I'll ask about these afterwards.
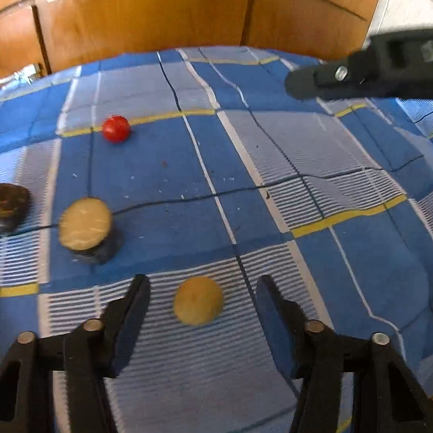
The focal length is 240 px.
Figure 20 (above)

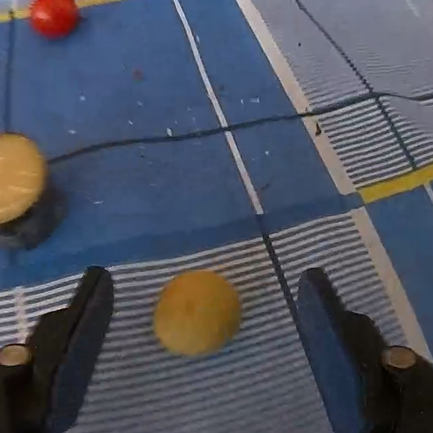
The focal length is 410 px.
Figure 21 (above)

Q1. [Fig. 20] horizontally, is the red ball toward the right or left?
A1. left

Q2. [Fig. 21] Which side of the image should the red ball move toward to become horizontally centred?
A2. right

